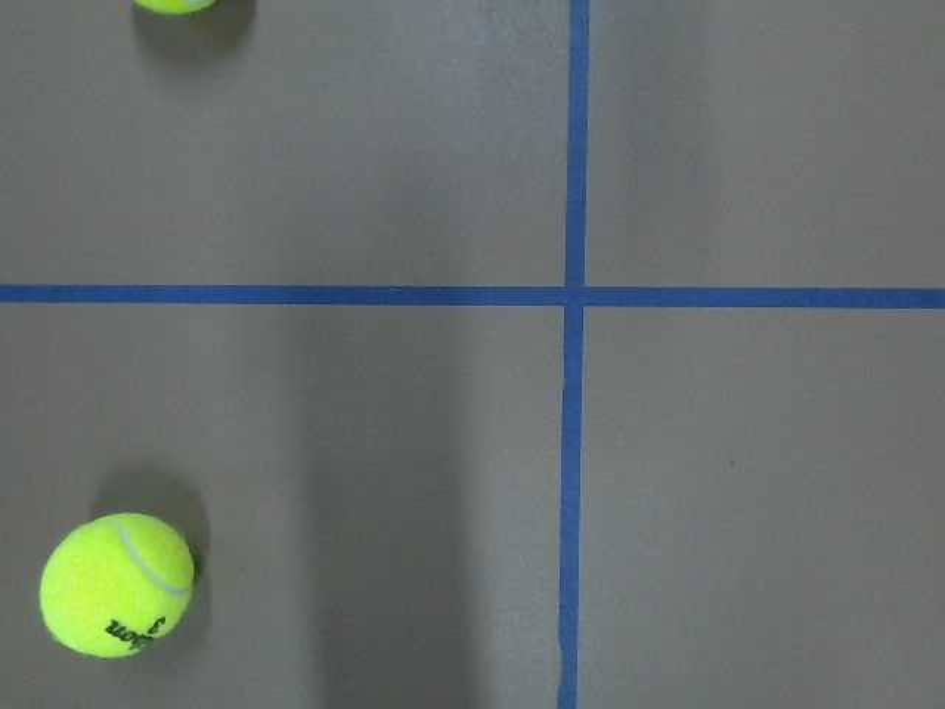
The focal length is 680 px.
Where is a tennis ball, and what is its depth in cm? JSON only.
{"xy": [115, 582], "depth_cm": 31.6}
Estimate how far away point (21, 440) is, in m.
0.380
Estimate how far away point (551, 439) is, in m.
0.357
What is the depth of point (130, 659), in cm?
37.9
